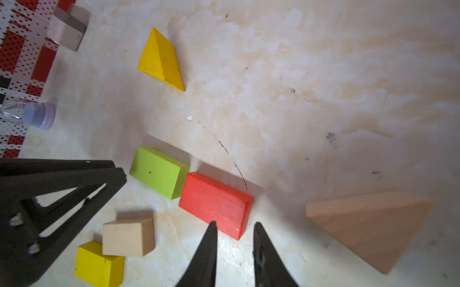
<question>I need the 3D location of the tan triangle in the camera's coordinate frame (x right, y down, z forward). What is it in m?</question>
<answer>(0.072, 0.039, 0.081)</answer>
